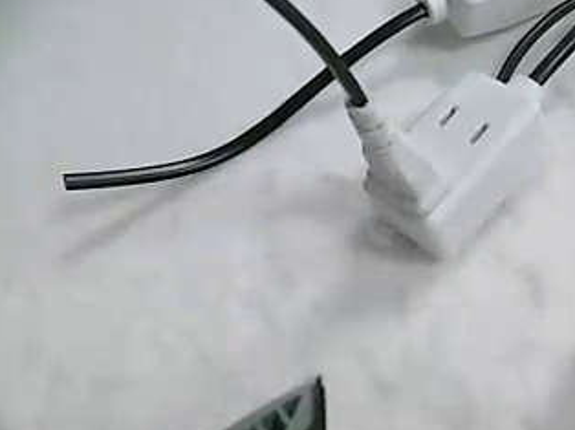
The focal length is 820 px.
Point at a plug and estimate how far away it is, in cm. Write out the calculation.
Pixel: (473, 145)
Endpoints: (388, 223), (532, 83)
Size in pixels = √((532 − 388)² + (223 − 83)²) = 201 px
Real size ≈ 5.7 cm
Depth = focal length × real size / size in pixels = 820 × 5.7 / 201 = 23.3 cm
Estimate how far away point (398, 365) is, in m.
0.221
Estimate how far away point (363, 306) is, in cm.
23.2
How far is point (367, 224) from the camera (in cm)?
24.5
